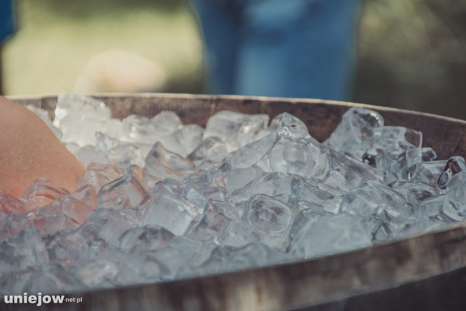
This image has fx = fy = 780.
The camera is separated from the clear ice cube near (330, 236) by 365 mm.
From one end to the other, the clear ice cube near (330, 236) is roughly 37 mm.
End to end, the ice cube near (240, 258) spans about 39 mm.
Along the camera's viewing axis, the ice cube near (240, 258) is 350 mm out.
